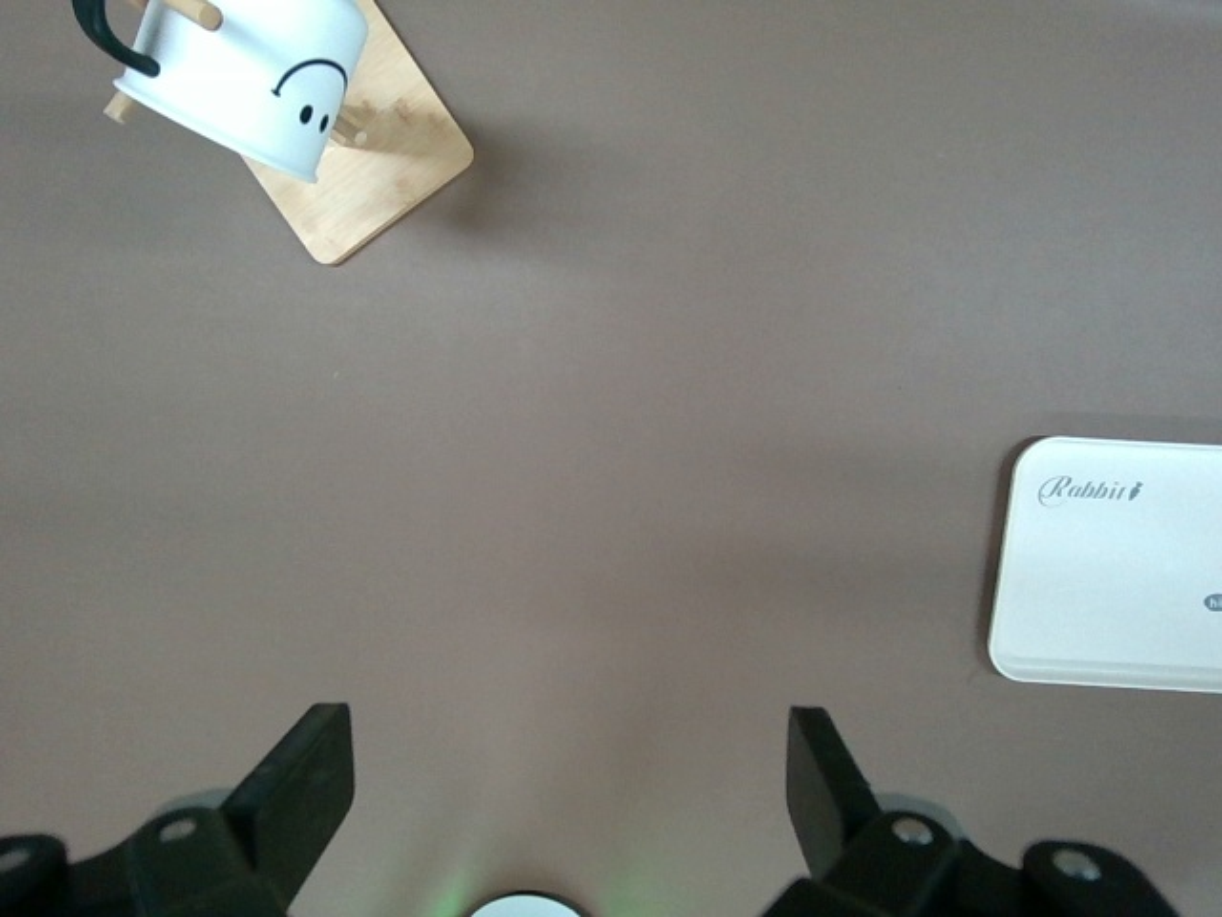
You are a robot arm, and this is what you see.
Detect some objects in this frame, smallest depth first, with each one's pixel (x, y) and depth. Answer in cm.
- white mug: [268, 83], 32.3 cm
- wooden mug rack: [396, 144], 59.3 cm
- white rectangular scale: [1110, 566], 64.2 cm

